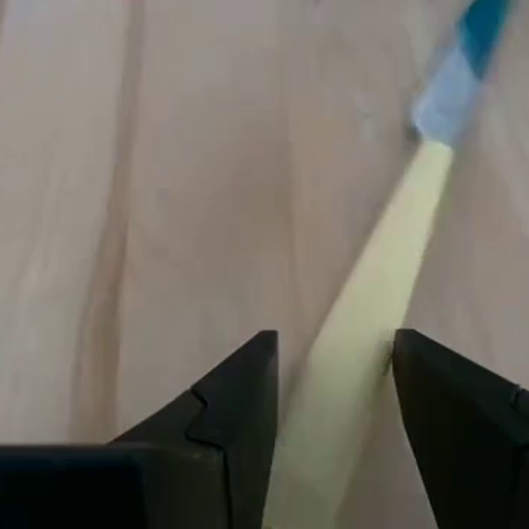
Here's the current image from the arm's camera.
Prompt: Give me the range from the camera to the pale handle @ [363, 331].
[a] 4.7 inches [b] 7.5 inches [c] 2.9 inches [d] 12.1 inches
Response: a

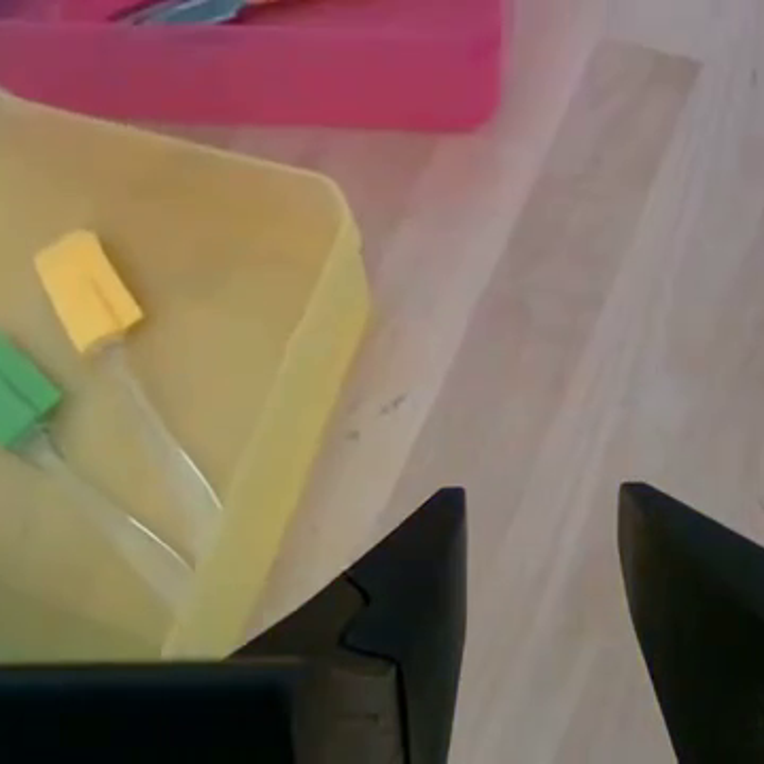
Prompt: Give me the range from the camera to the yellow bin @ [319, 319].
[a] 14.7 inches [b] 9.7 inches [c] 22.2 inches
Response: b

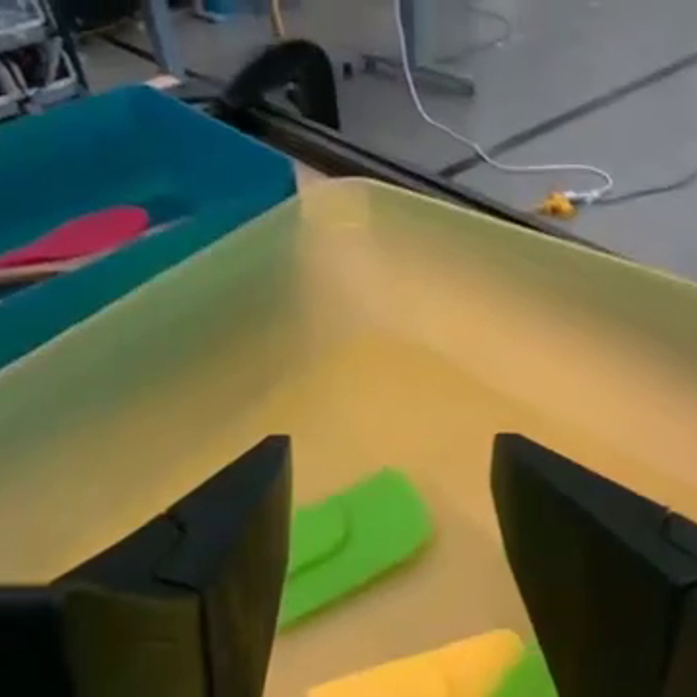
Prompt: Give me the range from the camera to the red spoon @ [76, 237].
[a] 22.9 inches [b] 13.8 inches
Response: b

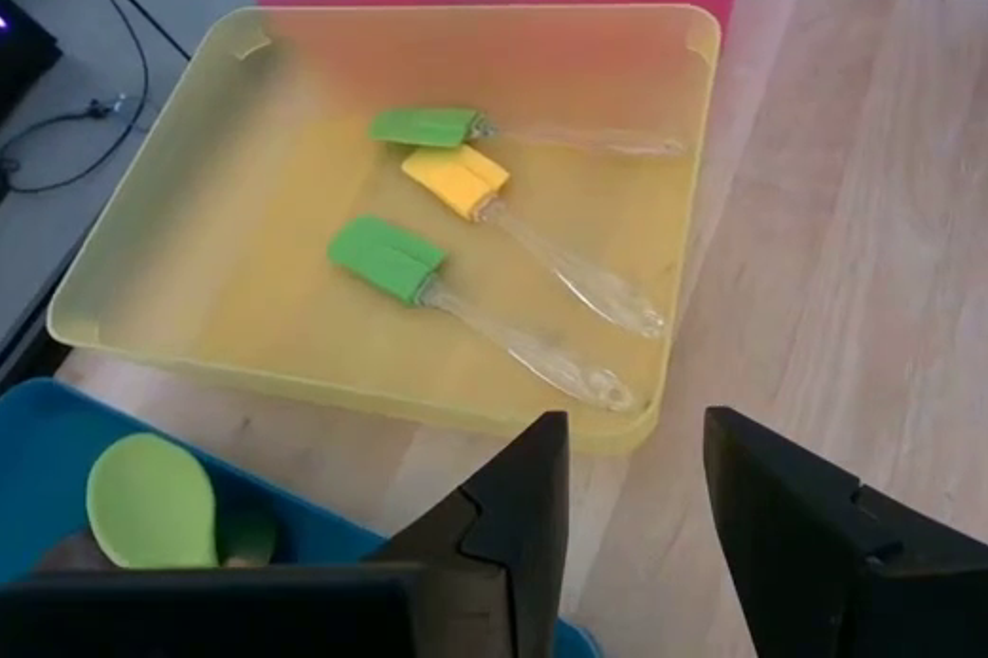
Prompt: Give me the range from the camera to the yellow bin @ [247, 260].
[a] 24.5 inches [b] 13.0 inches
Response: b

